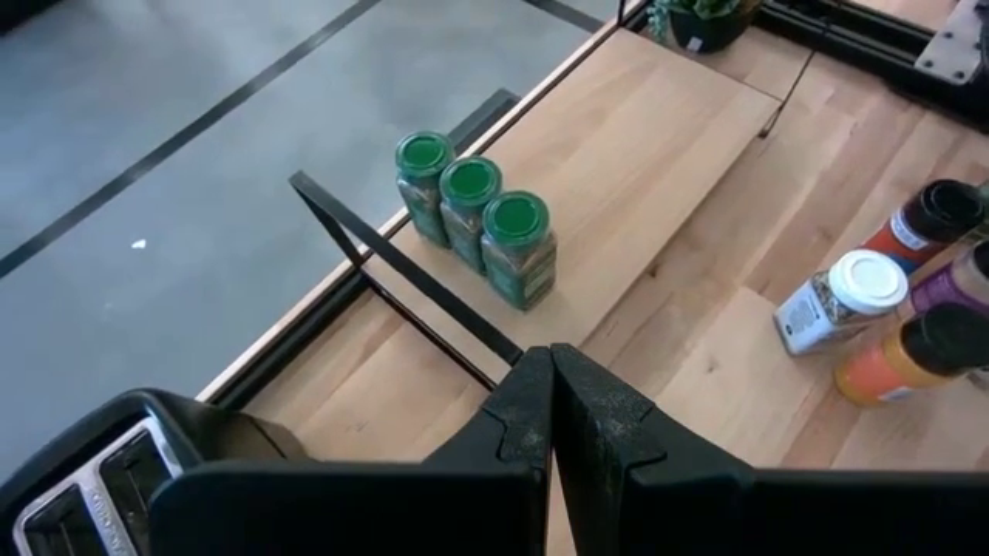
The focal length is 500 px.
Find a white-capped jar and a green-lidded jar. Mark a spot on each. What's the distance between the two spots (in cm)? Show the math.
White-capped jar: at (853, 292), depth ≈ 33.9 cm
Green-lidded jar: at (516, 240), depth ≈ 32.5 cm
Difference in the image plane ≈ 23.4 cm
Depth difference = 33.9 - 32.5 = 1.4 cm
Straight-line distance = √(difference in the image plane² + depth difference²) = √(23.4² + 1.4²) = 23.4 cm
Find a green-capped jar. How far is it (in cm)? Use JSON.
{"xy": [472, 176], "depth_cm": 35.1}
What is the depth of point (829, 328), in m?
0.370
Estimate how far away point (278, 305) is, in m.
1.374
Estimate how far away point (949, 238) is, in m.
0.370
